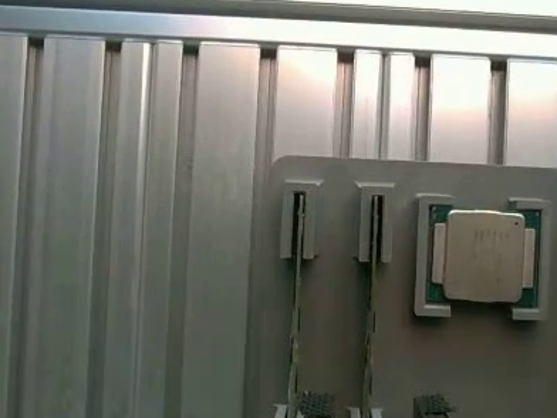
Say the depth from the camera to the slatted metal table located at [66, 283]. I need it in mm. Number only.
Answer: 297
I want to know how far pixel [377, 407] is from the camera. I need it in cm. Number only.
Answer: 27.3
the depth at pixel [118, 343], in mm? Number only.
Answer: 294
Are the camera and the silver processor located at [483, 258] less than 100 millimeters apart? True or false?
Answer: false
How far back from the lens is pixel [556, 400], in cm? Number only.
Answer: 26.6
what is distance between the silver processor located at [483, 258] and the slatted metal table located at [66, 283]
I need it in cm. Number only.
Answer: 20.8
